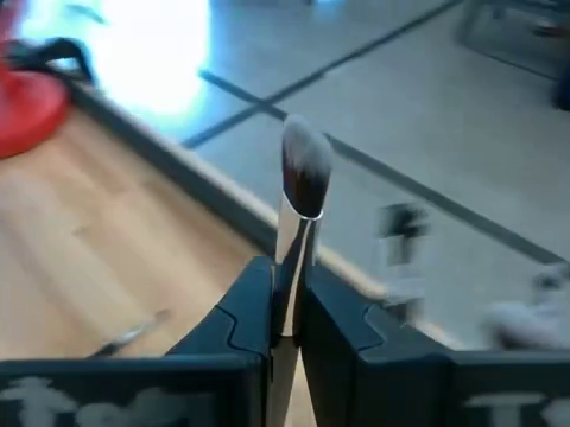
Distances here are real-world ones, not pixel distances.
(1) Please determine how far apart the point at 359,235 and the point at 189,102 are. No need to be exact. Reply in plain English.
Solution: Going straight from the point at 359,235 to the point at 189,102 covers 4 ft.
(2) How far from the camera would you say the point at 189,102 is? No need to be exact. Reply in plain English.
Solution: In this image, the depth of the point at 189,102 is roughly 6 ft.
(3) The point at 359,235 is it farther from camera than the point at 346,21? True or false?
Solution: False
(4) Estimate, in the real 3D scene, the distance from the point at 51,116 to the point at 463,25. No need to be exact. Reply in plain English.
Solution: Taking depth into account, the point at 51,116 and the point at 463,25 are 9 ft apart.
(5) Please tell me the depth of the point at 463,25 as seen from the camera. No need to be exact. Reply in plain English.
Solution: In camera coordinates, the point at 463,25 has a depth of 8 ft.
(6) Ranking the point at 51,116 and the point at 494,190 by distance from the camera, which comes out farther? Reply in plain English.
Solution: In this photo, of the point at 51,116 and the point at 494,190, the more distant one is the point at 494,190.
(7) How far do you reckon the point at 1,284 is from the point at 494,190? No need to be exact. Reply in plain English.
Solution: The direct distance between the point at 1,284 and the point at 494,190 works out to 6 ft.
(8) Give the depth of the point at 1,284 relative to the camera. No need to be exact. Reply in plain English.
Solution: The distance between the lens and the point at 1,284 is 1 ft.
